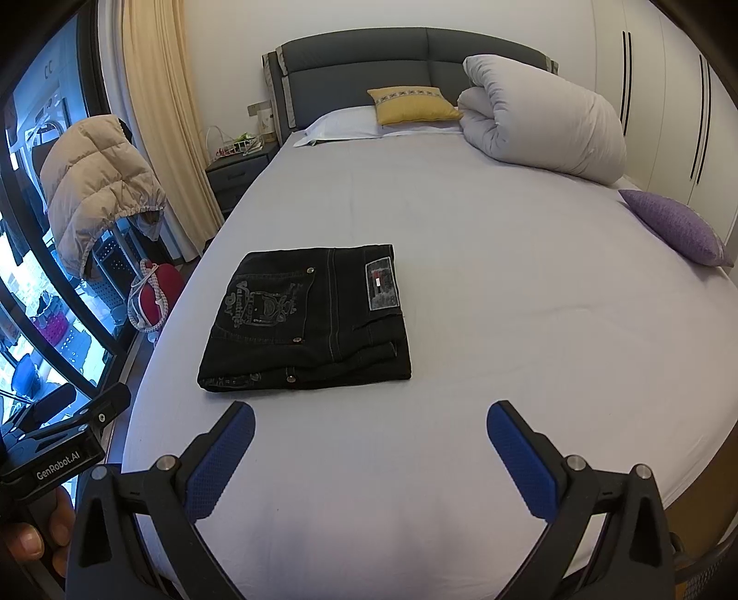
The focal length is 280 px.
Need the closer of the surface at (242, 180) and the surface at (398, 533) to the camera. The surface at (398, 533)
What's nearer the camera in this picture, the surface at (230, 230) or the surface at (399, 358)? The surface at (399, 358)
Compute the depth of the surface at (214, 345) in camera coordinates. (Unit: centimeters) 28.8 centimeters
